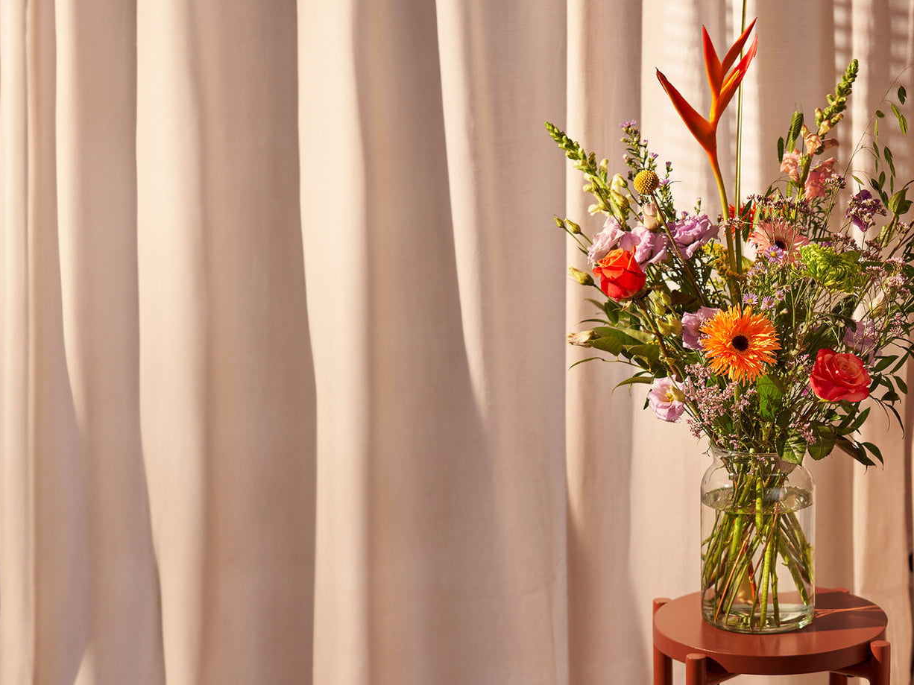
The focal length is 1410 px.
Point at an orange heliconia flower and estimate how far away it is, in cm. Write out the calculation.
Position in the image: (719, 87)
Edge pixels: (693, 135), (754, 19)
Size in pixels = √((754 - 693)² + (135 - 19)²) = 131 px
True size ≈ 18.1 cm
Depth = focal length · true size / size in pixels = 1410 · 18.1 / 131 = 194.8 cm
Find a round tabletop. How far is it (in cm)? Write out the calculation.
Position in the image: (774, 651)
Edge pixels: (653, 637), (883, 635)
Size in pixels = √((883 - 653)² + (637 - 635)²) = 230 px
True size ≈ 31.1 cm
Depth = focal length · true size / size in pixels = 1410 · 31.1 / 230 = 190.7 cm
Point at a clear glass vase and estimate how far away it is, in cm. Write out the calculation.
Position in the image: (757, 543)
Edge pixels: (751, 453), (761, 632)
Size in pixels = √((761 - 751)² + (632 - 453)²) = 179 px
True size ≈ 24.5 cm
Depth = focal length · true size / size in pixels = 1410 · 24.5 / 179 = 193.0 cm
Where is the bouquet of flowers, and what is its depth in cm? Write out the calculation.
Position in the image: (768, 317)
Edge pixels: (751, 25), (751, 627)
Size in pixels = 627 - 25 = 602 px
True size ≈ 81.3 cm
Depth = focal length · true size / size in pixels = 1410 · 81.3 / 602 = 190.4 cm
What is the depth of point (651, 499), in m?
2.487
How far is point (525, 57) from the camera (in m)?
2.436
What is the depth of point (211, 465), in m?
2.573
